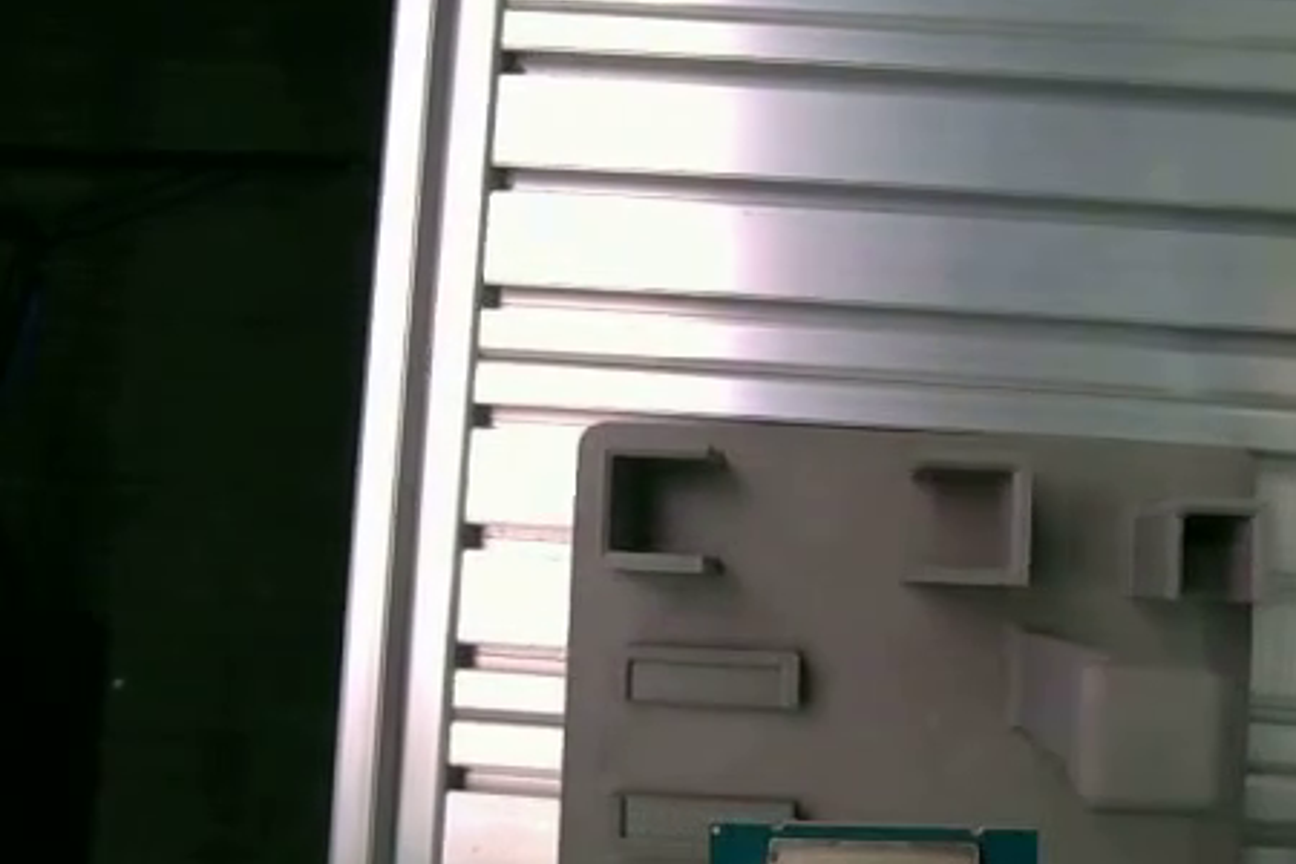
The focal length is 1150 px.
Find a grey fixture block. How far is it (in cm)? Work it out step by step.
Position in the image: (707, 678)
Endpoints: (625, 674), (801, 682)
Size in pixels = sqrt((801 - 625)^2 + (682 - 674)^2) = 176 px
True size ≈ 5.5 cm
Depth = focal length * true size / size in pixels = 1150 * 5.5 / 176 = 35.9 cm
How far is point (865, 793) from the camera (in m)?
0.363
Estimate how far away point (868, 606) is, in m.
0.364
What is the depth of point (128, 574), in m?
1.223
